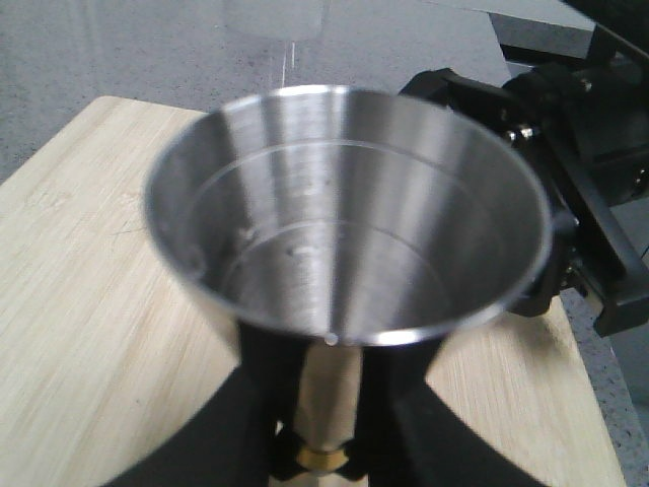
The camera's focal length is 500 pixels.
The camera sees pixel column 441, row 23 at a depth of 62.8 centimeters.
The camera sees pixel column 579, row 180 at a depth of 18.6 centimeters.
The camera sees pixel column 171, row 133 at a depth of 30.9 centimeters.
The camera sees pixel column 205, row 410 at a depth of 7.4 centimeters.
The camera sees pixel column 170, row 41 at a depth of 47.0 centimeters.
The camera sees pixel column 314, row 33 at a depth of 53.6 centimeters.
